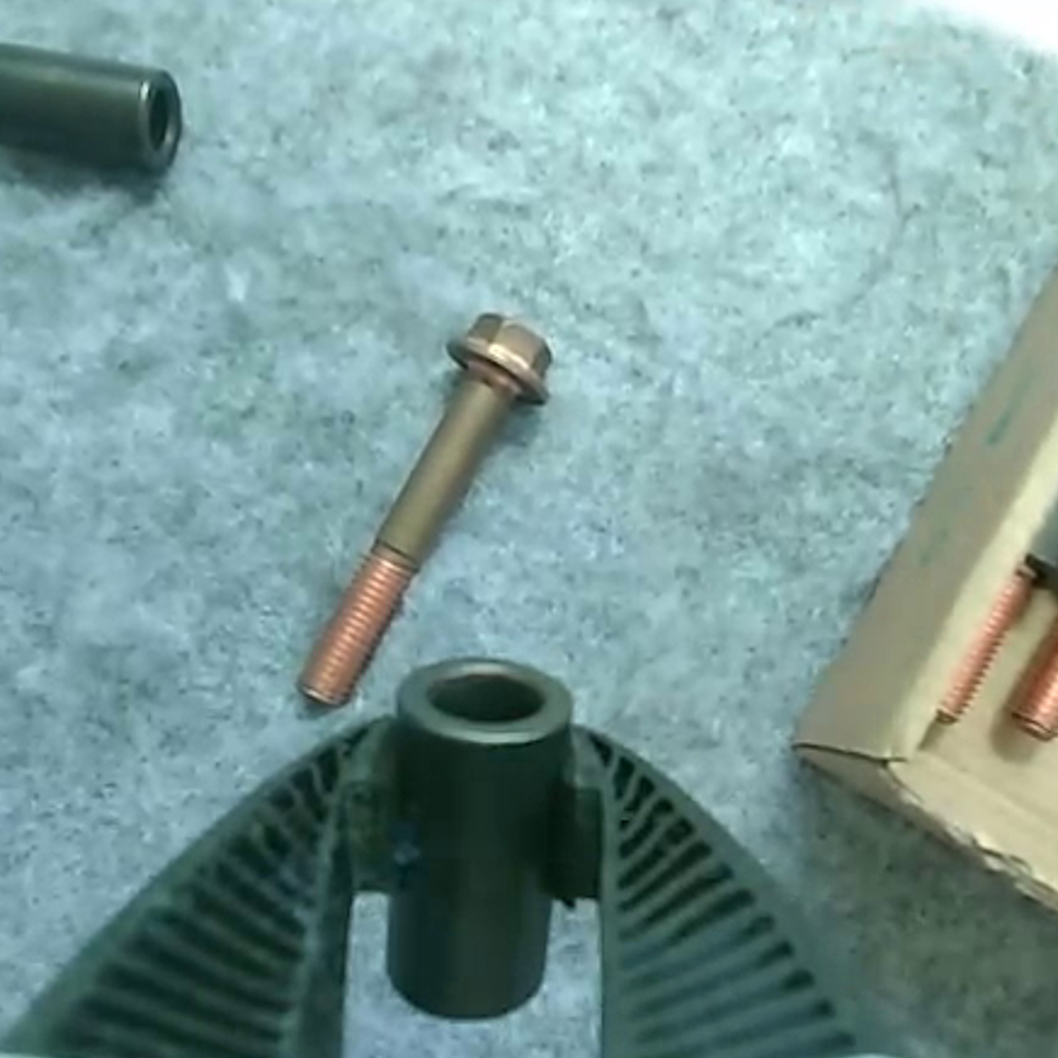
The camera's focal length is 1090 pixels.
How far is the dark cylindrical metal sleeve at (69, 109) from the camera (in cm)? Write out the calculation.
Physical size: about 1.8 cm
Endpoints: (62, 156), (79, 56)
Size in pixels = sqrt((79 - 62)^2 + (156 - 56)^2) = 101 px
Depth = focal length * physical size / size in pixels = 1090 * 1.8 / 101 = 19.4 cm
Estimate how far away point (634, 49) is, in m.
0.218
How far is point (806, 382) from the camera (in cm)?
20.8
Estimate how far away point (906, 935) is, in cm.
19.3
